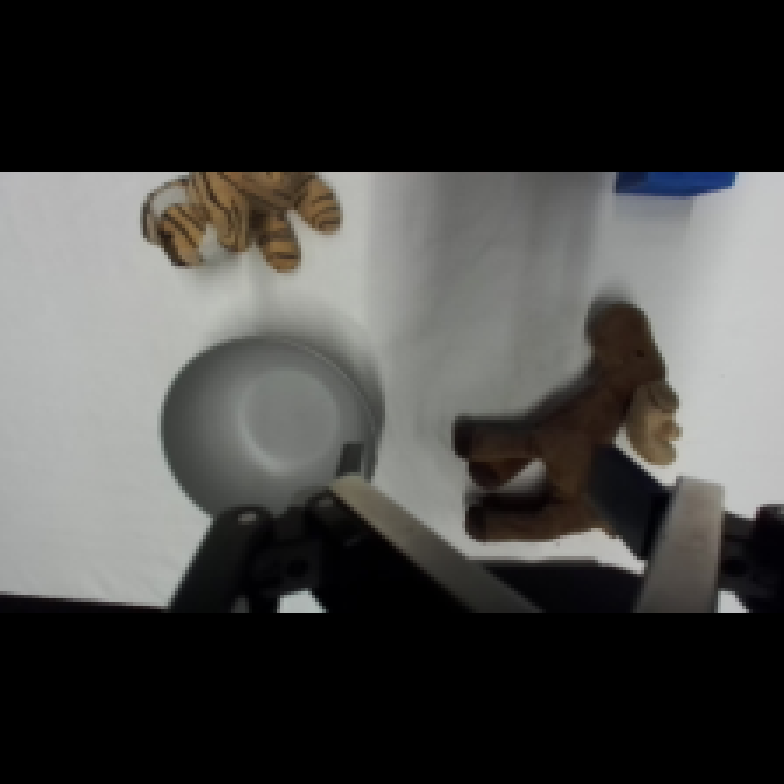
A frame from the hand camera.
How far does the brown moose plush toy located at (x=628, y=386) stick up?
57 mm

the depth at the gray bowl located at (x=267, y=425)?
392 mm

